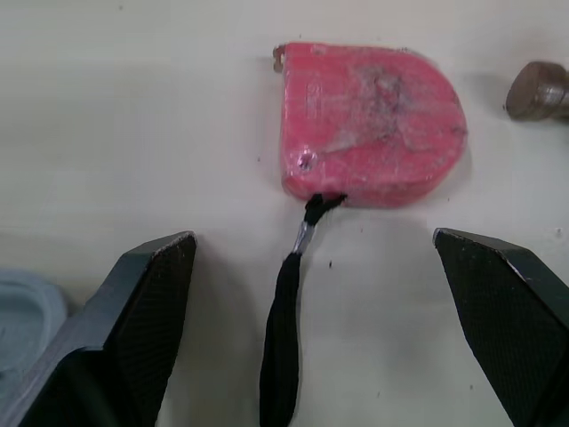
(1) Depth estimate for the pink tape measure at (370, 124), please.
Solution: Depth: 10.4 centimeters.
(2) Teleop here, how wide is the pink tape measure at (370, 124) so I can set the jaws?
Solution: Probably around 5.7 centimeters.
